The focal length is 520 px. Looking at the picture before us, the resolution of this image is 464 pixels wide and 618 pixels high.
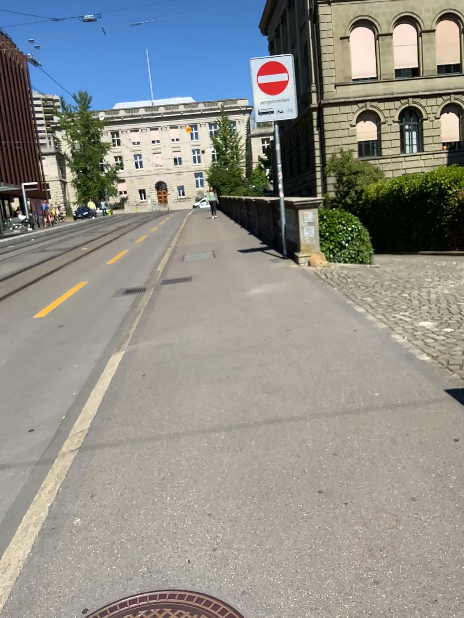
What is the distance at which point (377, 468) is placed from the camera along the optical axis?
2457mm

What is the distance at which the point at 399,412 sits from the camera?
3039 millimetres

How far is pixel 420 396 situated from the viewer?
10.6 feet

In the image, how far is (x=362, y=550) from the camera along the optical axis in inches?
76.2

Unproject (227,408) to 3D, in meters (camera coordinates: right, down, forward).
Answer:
(-0.04, 0.65, 3.33)

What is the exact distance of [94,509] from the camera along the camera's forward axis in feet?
7.91

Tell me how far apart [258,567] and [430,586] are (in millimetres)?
597

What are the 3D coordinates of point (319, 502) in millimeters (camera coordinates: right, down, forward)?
(375, 850, 2256)

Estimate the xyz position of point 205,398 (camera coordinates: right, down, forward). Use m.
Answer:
(-0.19, 0.62, 3.53)

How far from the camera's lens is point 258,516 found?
7.25ft

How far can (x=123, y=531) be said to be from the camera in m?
2.23

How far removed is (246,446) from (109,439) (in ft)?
2.81

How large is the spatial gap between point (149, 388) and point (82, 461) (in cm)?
100

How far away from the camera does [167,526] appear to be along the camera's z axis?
2.22 meters

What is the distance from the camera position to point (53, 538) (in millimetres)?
2250

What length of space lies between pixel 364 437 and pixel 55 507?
161 centimetres
